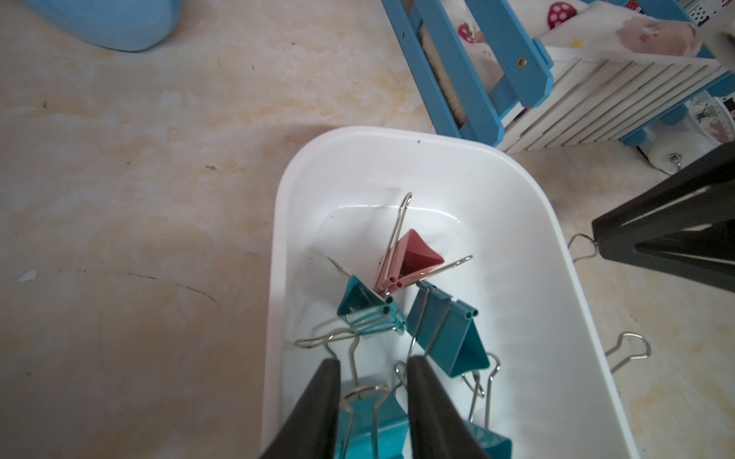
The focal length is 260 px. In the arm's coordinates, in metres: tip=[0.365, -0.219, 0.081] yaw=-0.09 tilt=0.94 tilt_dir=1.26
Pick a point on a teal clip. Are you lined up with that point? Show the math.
Teal clip: at (371, 420)
Spot straight below the gripper: (335, 365)
Error right in the picture ≈ 0.015 m
Error up in the picture ≈ -0.023 m
Picture right, in the arm's axes = (cos(yaw), sin(yaw)) = (cos(-0.09), sin(-0.09)) = (0.996, -0.090)
Picture up, in the arm's axes = (-sin(yaw), cos(yaw)) = (0.090, 0.996)
Move = error right × picture right + error up × picture up = 0.015 × (0.996, -0.090) + (-0.023) × (0.090, 0.996) = (0.013, -0.024) m
Goal = tip + move = (0.365, -0.219) + (0.013, -0.024) = (0.378, -0.243) m
Length of the move = √(0.013² + (-0.024)²) = 0.027 m
Lined up (within 0.02 m)? 0.027 ≥ 0.02, so no
